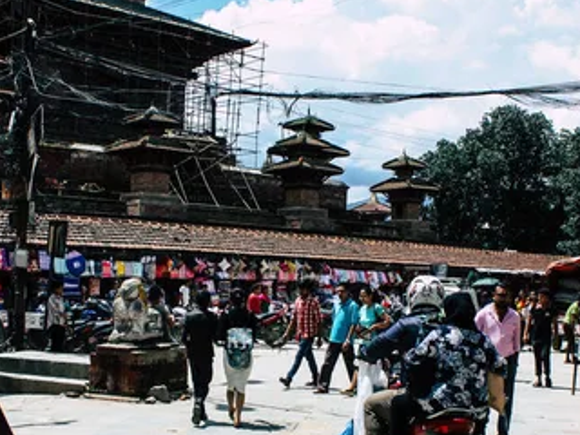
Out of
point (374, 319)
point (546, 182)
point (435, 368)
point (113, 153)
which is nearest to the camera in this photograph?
point (435, 368)

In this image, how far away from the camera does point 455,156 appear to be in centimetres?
5193

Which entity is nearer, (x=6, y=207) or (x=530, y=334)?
(x=530, y=334)

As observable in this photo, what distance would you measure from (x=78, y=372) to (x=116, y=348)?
1384 mm

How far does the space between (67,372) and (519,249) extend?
141 feet

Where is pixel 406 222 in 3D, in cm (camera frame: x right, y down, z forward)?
(545, 22, 3925)

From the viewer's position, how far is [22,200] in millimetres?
16055

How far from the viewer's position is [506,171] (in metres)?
51.1

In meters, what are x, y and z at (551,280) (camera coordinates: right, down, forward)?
(10.36, 2.48, 33.29)

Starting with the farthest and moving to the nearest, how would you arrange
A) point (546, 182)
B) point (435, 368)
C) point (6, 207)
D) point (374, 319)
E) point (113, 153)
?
point (546, 182)
point (113, 153)
point (6, 207)
point (374, 319)
point (435, 368)

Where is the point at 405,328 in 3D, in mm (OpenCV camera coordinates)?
(847, 821, 6162)

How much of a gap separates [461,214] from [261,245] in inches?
1075

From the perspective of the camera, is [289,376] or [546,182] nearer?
[289,376]

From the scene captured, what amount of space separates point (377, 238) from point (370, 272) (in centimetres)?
377

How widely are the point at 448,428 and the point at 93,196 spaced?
26.5 meters

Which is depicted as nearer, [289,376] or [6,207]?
[289,376]

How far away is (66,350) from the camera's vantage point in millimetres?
17714

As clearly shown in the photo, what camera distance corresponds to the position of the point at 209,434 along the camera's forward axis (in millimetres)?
9350

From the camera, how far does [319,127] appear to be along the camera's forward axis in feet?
123

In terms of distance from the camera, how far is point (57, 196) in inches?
1094

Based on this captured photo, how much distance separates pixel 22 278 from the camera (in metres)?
16.3

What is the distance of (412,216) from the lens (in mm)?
39795

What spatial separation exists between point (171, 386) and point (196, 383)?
2.29 metres
